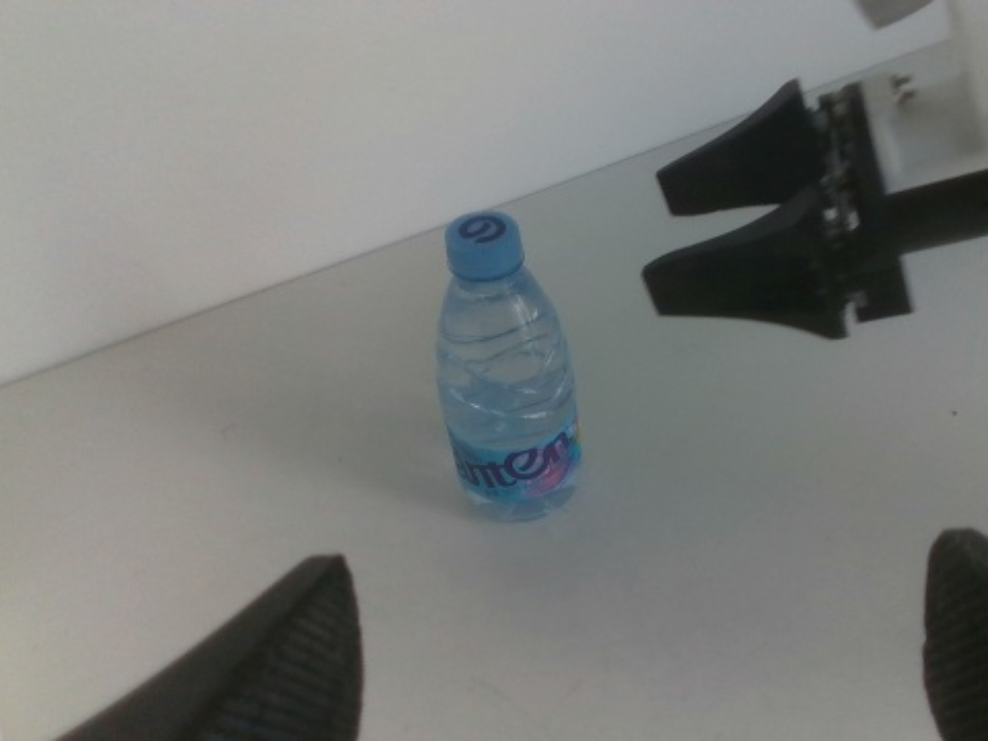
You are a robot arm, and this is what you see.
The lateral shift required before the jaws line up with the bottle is 52 mm left.
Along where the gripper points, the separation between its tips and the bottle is 285 mm.
